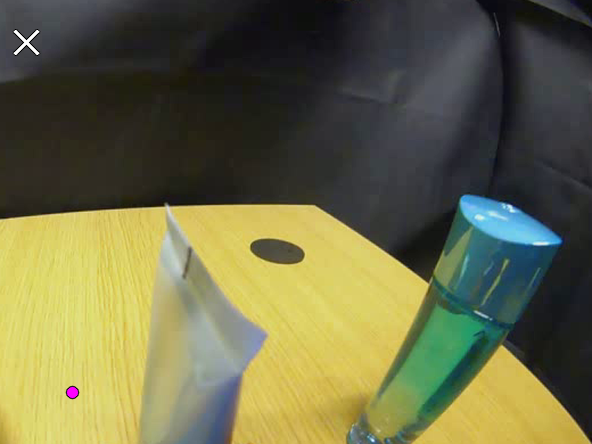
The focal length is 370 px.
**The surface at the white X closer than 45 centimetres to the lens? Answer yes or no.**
yes

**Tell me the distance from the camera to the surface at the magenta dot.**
13.6 centimetres

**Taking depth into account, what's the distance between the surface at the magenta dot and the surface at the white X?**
37.2 centimetres

